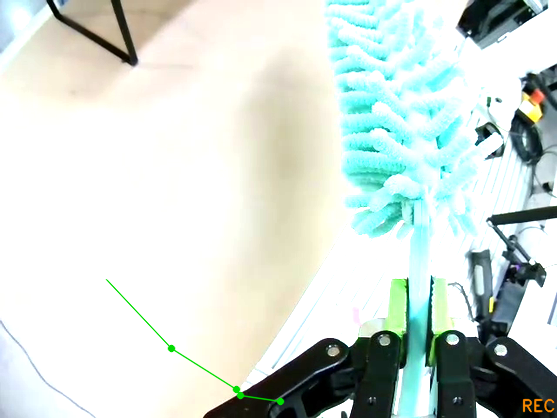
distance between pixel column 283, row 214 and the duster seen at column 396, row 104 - 305 mm
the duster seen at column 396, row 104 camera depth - 141 mm
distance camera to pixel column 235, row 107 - 425 mm
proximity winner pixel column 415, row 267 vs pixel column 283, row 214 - pixel column 415, row 267
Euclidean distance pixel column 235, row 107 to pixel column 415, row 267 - 369 mm
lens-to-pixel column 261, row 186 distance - 428 mm
